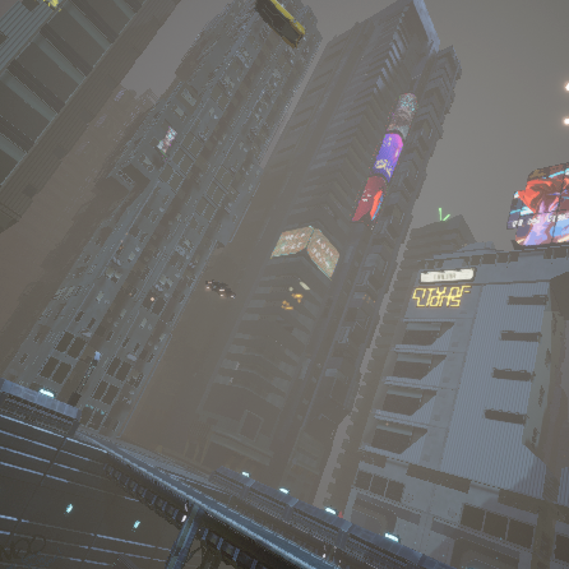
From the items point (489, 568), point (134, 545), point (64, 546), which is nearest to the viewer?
point (64, 546)

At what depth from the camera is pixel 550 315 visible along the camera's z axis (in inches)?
2373

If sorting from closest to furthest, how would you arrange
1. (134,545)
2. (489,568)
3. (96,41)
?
(134,545) → (489,568) → (96,41)

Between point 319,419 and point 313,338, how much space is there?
1406 centimetres

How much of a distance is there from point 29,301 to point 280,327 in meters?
36.2

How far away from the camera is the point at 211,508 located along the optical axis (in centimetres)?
2203

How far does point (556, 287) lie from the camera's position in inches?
2415

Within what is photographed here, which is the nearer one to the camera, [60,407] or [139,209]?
[60,407]

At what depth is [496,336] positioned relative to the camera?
59719 mm

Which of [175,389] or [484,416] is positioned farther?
[175,389]

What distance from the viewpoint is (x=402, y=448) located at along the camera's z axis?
58.8m

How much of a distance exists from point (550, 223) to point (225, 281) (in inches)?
2109

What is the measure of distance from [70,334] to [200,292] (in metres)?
31.0

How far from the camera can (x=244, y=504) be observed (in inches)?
1513

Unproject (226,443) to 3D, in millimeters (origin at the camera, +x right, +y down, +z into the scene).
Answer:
(-8356, 22842, 56071)

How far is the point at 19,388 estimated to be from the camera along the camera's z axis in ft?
93.2

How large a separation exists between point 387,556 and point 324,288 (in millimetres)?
51256

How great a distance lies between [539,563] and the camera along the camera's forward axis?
1751 inches

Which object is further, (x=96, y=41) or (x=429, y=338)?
(x=429, y=338)

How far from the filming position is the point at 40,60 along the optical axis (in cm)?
4643

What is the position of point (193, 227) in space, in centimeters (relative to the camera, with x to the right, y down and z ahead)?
(-1225, -727, 5541)

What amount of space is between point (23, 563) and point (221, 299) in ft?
166

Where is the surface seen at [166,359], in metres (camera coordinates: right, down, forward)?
(-20.76, 13.34, 70.19)
